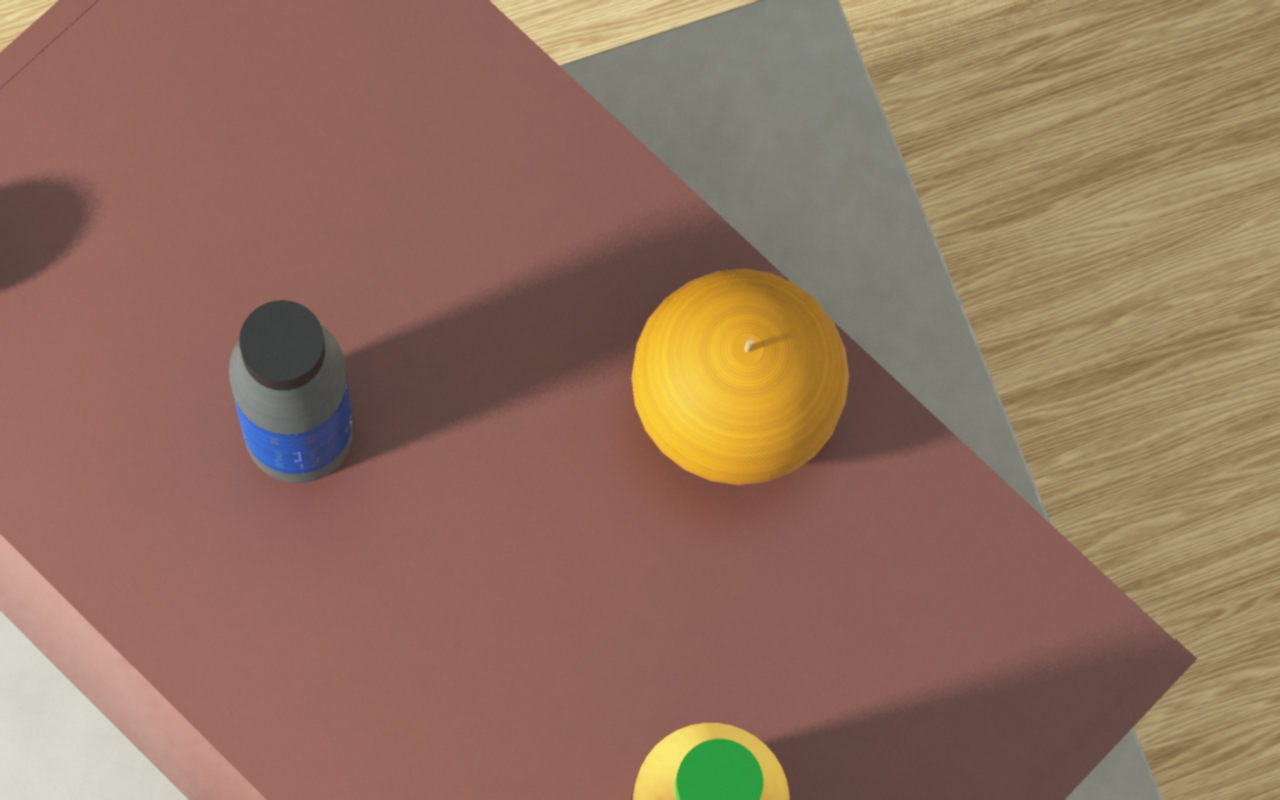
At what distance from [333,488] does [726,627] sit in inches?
6.39

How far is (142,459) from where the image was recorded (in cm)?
132.3

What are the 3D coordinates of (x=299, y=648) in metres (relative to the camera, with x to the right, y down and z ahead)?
(-0.131, 0.096, 1.306)

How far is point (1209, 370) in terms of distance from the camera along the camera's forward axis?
2.47m

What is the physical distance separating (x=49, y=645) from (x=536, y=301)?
396mm

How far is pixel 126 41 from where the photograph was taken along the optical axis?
1.37m

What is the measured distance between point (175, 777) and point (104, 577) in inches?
13.93

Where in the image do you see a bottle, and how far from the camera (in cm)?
(291, 393), 122.2 cm

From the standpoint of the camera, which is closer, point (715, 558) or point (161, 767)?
point (715, 558)

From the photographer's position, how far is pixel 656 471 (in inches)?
52.41

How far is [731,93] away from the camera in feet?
5.97

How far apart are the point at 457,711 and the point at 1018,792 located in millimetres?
218

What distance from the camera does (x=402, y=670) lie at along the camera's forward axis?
130.5 cm

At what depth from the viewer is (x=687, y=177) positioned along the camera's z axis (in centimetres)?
180.5

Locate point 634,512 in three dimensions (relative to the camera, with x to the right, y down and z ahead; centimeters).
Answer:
(-0.2, 4.4, 132.6)

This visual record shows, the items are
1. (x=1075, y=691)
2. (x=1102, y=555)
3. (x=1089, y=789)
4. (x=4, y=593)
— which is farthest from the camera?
(x=1102, y=555)

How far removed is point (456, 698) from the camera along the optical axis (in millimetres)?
1304

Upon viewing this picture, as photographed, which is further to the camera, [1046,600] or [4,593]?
[4,593]
